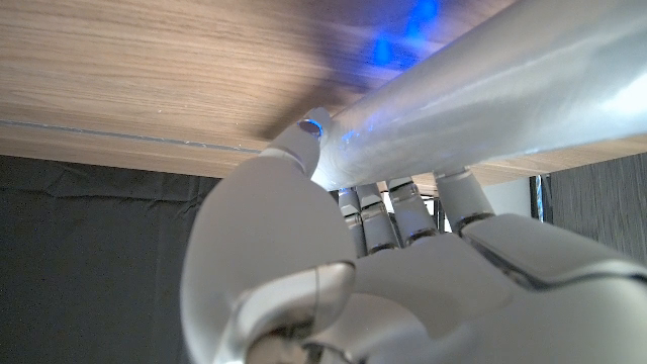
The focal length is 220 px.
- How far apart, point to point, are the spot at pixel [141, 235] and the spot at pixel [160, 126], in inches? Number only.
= 20.7
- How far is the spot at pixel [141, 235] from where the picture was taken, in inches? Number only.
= 25.9
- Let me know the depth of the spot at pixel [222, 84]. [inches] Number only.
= 7.6
